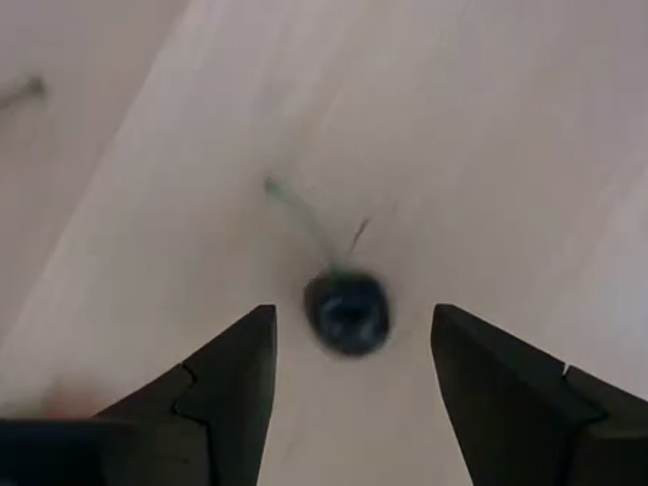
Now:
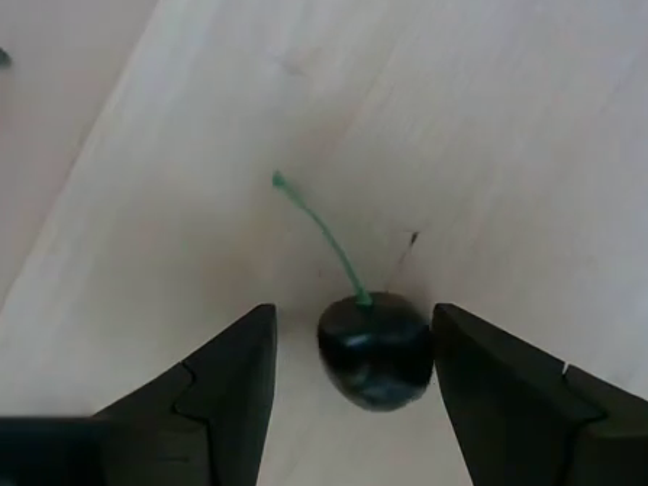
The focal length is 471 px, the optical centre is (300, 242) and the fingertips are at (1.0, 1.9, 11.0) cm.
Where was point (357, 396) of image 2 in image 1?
[334, 349]
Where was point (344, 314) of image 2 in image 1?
[320, 283]
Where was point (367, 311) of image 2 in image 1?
[338, 279]
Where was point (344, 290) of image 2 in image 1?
[320, 267]
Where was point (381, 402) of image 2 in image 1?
[353, 352]
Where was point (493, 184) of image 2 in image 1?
[434, 174]
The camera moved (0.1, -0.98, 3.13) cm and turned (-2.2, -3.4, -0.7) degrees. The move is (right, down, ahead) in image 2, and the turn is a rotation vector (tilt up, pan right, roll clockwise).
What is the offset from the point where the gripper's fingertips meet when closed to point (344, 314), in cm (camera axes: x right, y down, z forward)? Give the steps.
In image 1: (320, 283)
Lens distortion: small
With the camera's turn undone = (320, 283) rotated by (2.2, 3.4, 0.7) degrees = (348, 265)
Shift in y = 265 - 314 = -49 px
Pixels from centre = 265 - 242 = 23 px
Depth = (focal length × move down - pixels from centre × move ahead) / shift = (471 × (-0.98) - 23 × 3.13) / (-49) = (-461.58 - 71.99) / (-49) = -533.57 / (-49) = 10.9 cm
Right of the camera = (x - centre x) × depth / focal length = (344 - 300) × 10.9 / 471 = 1.0 cm
Down from the camera = (y - centre y) × depth / focal length = (314 - 242) × 10.9 / 471 = 1.7 cm
Offset = (right, down, depth) - fingertips = (1.0, 1.7, 10.9) - (1.0, 1.9, 11.0) = (0.0, -0.2, -0.1) cm
Between the fingers? yes
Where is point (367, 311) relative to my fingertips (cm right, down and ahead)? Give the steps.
In image 1: (338, 279)
Lens distortion: small
With the camera's turn undone = (338, 279) rotated by (2.2, 3.4, 0.7) degrees = (366, 262)
Shift in y = 262 - 311 = -49 px
Pixels from centre = 262 - 242 = 20 px
Depth = (focal length × move down - pixels from centre × move ahead) / shift = (471 × (-0.98) - 20 × 3.13) / (-49) = (-461.58 - 62.6) / (-49) = -524.18 / (-49) = 10.7 cm
Right of the camera = (x - centre x) × depth / focal length = (367 - 300) × 10.7 / 471 = 1.5 cm
Down from the camera = (y - centre y) × depth / focal length = (311 - 242) × 10.7 / 471 = 1.6 cm
Offset = (right, down, depth) - fingertips = (1.5, 1.6, 10.7) - (1.0, 1.9, 11.0) = (0.5, -0.3, -0.3) cm
Between the fingers? yes
